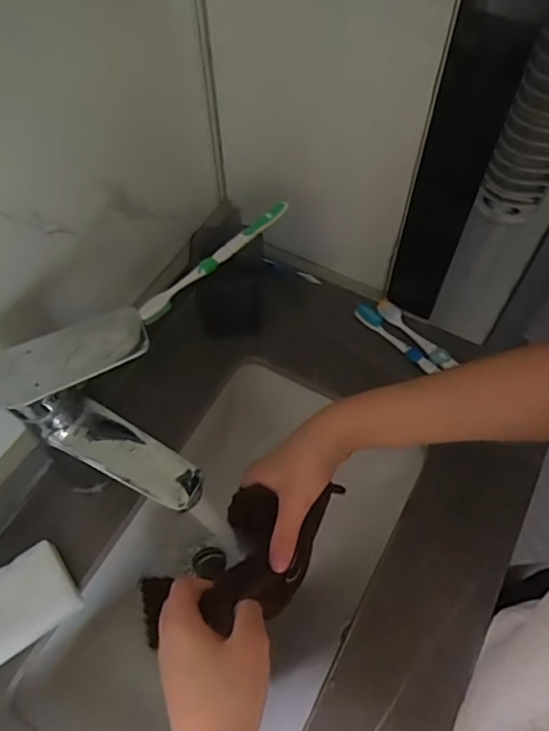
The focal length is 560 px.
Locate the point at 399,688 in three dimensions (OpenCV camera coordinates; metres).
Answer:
(0.090, 0.233, 0.405)

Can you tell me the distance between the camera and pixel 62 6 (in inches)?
19.36

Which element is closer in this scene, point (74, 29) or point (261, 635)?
point (261, 635)

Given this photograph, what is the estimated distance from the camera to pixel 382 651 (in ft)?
1.382

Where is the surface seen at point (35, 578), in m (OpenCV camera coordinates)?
(-0.184, 0.165, 0.434)

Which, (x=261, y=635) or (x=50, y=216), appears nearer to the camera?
(x=261, y=635)

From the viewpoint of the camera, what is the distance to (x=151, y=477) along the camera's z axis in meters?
0.385

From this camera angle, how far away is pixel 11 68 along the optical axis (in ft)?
1.771

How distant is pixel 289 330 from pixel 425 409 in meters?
0.208

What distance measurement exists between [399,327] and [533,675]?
0.352 meters

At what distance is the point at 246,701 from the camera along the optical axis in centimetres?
28.9

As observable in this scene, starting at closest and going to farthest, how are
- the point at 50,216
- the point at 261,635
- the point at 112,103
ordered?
the point at 261,635 < the point at 112,103 < the point at 50,216

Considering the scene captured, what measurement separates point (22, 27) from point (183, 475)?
0.433 m

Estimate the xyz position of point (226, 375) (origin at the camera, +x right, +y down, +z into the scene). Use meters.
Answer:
(-0.048, 0.010, 0.563)

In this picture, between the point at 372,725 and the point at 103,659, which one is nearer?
the point at 372,725

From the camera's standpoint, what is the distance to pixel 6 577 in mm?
434

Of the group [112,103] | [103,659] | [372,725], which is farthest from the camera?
[112,103]

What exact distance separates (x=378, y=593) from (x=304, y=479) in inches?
4.77

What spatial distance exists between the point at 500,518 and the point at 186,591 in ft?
0.879

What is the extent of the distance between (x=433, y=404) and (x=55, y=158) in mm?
491

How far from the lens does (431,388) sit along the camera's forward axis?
0.393m

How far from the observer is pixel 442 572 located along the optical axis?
17.81 inches

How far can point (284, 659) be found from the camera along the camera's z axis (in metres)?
0.497
